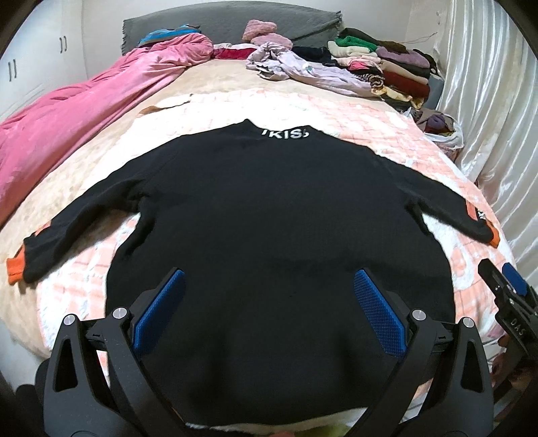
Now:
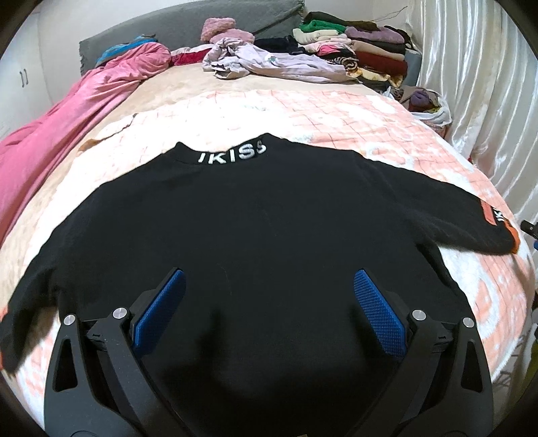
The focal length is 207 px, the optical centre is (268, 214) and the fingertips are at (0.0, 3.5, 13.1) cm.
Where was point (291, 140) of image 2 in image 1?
[325, 133]
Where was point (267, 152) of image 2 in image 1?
[309, 137]
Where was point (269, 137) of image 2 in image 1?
[310, 128]
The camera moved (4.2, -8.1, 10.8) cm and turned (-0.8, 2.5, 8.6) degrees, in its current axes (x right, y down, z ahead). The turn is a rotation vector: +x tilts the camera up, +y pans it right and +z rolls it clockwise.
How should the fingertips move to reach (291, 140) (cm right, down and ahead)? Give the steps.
In image 1: (325, 133)
Lens distortion: too large to triangulate
Depth ≈ 31.6 cm
Right of the camera ≈ 3.7 cm
Down from the camera ≈ -11.7 cm
From the fingertips = (right, down, depth) − fingertips = (3.7, -11.7, 31.6) − (0.0, 3.5, 13.1) = (3.7, -15.2, 18.5) cm
Is that point where the fingertips would close? no
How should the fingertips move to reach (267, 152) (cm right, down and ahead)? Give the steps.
In image 1: (309, 137)
Lens distortion: too large to triangulate
Depth ≈ 27.4 cm
Right of the camera = (x − centre x) × depth ÷ focal length = (267 − 268) × 27.4 ÷ 207 = -0.1 cm
Down from the camera = (y − centre y) × depth ÷ focal length = (152 − 214) × 27.4 ÷ 207 = -8.2 cm
From the fingertips = (right, down, depth) − fingertips = (-0.1, -8.2, 27.4) − (0.0, 3.5, 13.1) = (-0.1, -11.7, 14.3) cm
Is that point where the fingertips would close? no
